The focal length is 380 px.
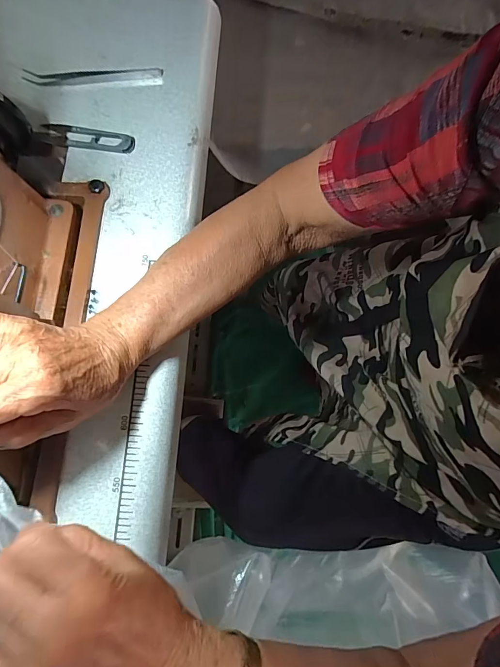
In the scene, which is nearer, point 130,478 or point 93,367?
point 93,367

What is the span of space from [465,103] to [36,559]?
335 mm

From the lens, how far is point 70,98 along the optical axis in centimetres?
40.7

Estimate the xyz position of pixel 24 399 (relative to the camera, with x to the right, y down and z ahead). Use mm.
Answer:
(-137, 40, 230)

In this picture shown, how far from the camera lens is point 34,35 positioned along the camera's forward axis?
42.3 centimetres

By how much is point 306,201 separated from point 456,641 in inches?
14.22

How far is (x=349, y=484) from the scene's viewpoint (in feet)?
1.638

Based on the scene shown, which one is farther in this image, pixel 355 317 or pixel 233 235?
pixel 355 317

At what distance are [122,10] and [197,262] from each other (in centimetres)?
32.2

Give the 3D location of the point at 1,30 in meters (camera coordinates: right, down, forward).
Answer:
(-0.275, -0.335, 0.419)

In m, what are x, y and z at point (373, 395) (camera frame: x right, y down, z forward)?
(0.166, 0.083, 0.509)

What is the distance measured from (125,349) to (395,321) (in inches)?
13.63

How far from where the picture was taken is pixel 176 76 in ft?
1.341

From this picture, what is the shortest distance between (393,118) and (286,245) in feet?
0.453

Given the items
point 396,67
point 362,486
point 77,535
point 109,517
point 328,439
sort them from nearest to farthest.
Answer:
1. point 77,535
2. point 109,517
3. point 362,486
4. point 328,439
5. point 396,67

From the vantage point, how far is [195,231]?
1.150ft

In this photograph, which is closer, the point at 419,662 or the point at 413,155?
the point at 413,155

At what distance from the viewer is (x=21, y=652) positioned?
182 mm

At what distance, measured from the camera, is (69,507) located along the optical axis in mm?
317

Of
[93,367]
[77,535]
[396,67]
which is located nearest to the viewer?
[77,535]

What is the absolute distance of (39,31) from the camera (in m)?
0.425

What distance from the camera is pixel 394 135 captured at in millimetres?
263

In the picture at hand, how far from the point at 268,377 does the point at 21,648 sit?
2.861ft
